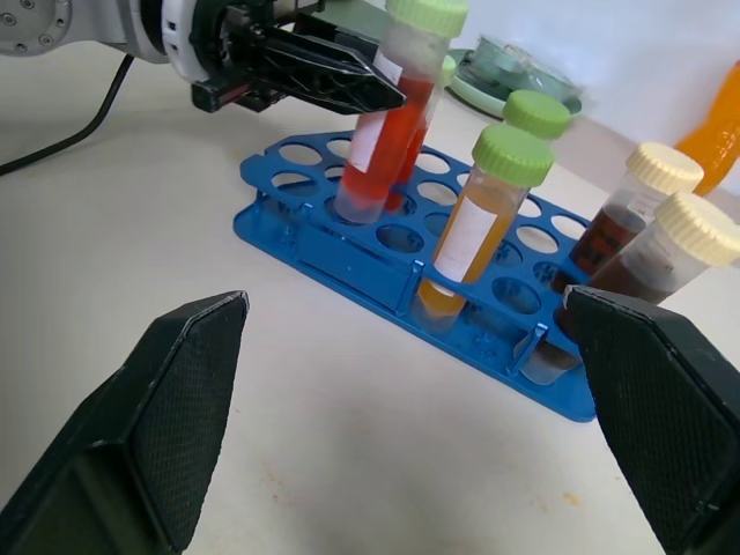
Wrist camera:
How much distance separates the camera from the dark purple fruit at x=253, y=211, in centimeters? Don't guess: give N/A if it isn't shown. N/A
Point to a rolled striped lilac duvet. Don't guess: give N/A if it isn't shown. N/A
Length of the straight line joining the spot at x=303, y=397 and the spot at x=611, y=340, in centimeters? around 16.2 centimeters
